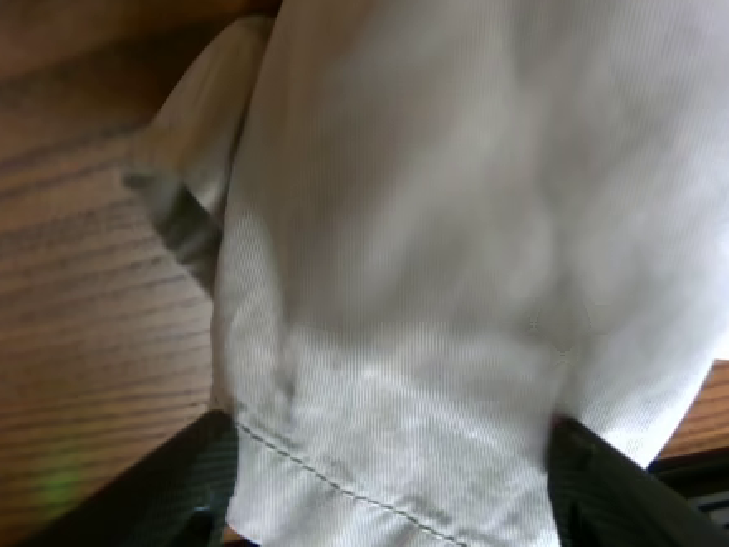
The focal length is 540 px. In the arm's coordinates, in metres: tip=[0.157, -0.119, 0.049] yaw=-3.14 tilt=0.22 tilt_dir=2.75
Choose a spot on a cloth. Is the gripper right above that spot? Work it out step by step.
Cloth: pixel (555, 173)
Where the gripper would land: (392, 441)
Error right in the image ≈ 0.026 m
Error up in the image ≈ 0.046 m
Image right, in the arm's axes = (cos(yaw), sin(yaw)) = (cos(-3.14), sin(-3.14)) = (-1.000, -0.002)
Image up, in the arm's axes = (-sin(yaw), cos(yaw)) = (0.002, -1.000)
Move = error right × image right + error up × image up = 0.026 × (-1.000, -0.002) + 0.046 × (0.002, -1.000) = (-0.026, -0.046) m
New position = tip + move = (0.157, -0.119) + (-0.026, -0.046) = (0.131, -0.165) m
Distance to move = √((-0.026)² + (-0.046)²) = 0.053 m
Lined up (within 0.02 m)? 0.053 ≥ 0.02, so no
